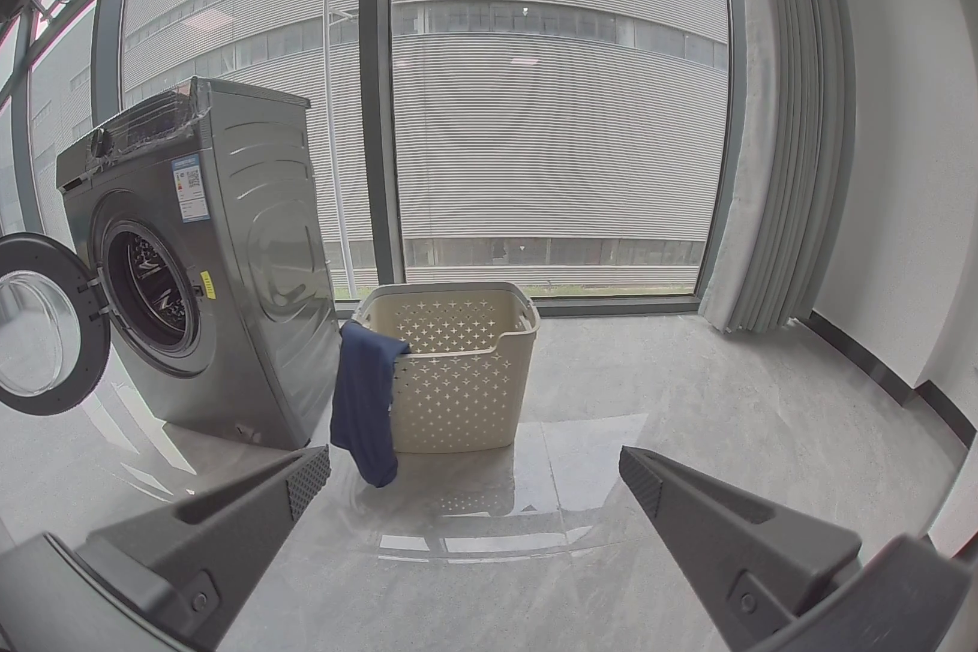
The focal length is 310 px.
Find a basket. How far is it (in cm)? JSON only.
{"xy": [459, 385], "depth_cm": 59.9}
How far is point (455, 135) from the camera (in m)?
1.09
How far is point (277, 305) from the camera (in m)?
0.61
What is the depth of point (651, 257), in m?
1.29
